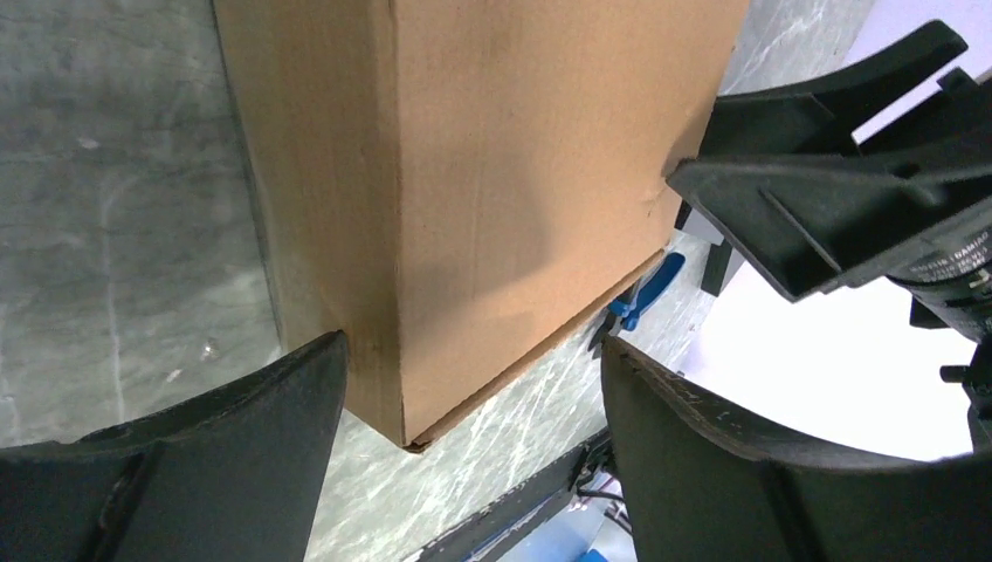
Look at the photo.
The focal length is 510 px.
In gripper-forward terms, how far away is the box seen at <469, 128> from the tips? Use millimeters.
approx. 14 mm
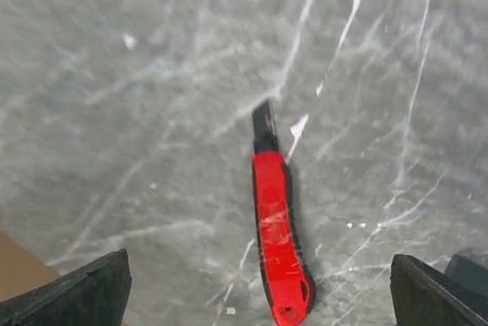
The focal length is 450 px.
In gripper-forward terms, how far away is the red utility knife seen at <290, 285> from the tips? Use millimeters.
approx. 98 mm
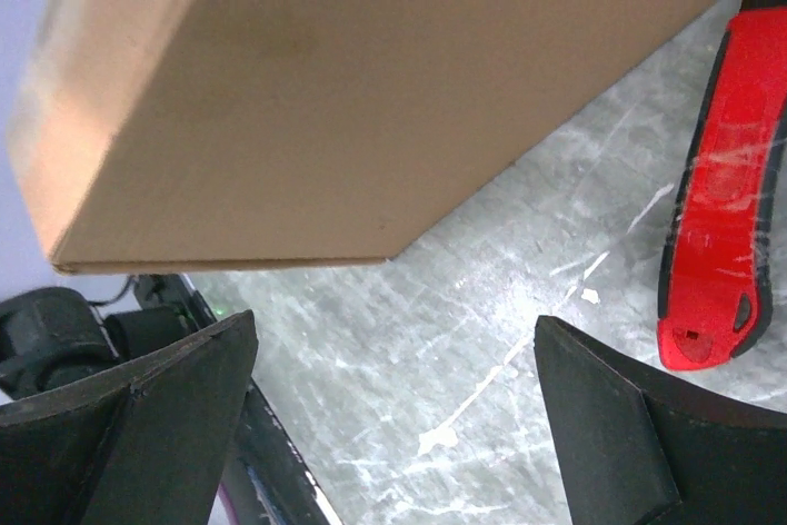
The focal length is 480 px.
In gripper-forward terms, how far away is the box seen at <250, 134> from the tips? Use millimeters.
approx. 45 mm
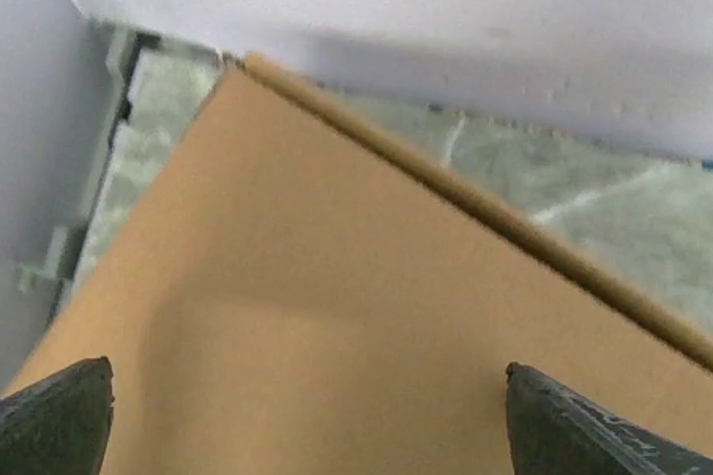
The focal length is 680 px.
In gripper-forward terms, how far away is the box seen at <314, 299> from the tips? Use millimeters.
approx. 18 mm
